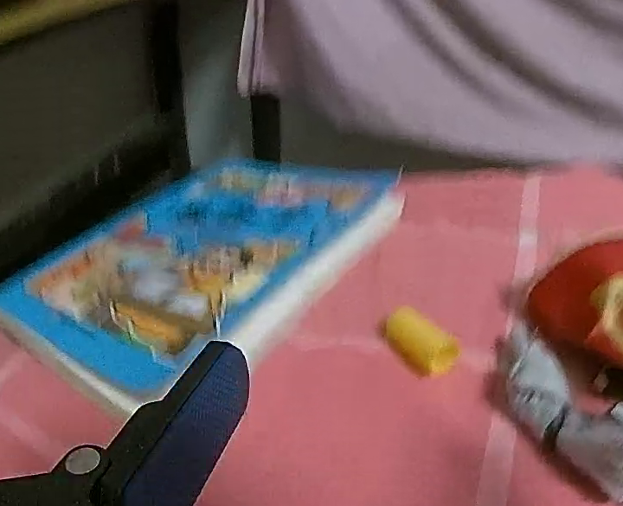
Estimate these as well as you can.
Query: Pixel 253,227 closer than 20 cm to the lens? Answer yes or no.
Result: No
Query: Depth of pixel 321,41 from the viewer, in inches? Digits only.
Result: 37.5
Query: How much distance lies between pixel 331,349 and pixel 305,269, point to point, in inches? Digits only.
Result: 1.6
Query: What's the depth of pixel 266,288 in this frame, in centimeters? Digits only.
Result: 22.3
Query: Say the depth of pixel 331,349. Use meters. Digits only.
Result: 0.220
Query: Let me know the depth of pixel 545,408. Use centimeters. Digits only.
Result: 16.4
